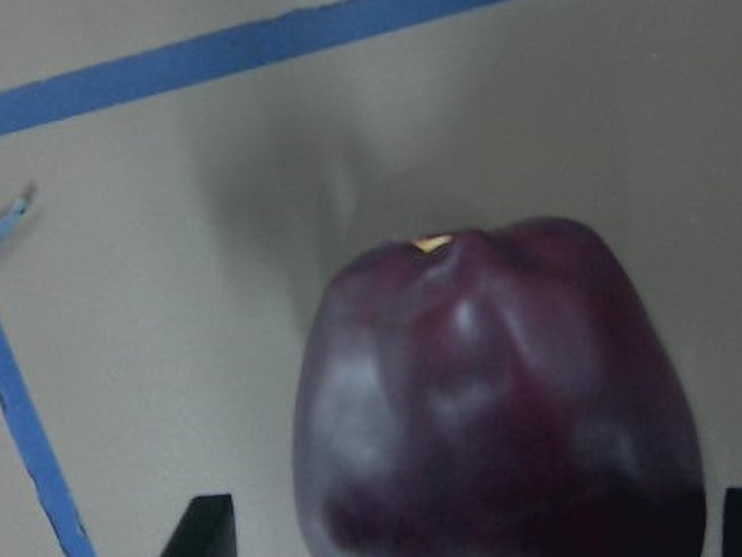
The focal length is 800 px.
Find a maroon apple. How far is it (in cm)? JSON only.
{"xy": [497, 468], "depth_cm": 13.0}
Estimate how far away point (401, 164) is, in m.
0.180
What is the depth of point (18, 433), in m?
0.212
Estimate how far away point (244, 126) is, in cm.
18.2
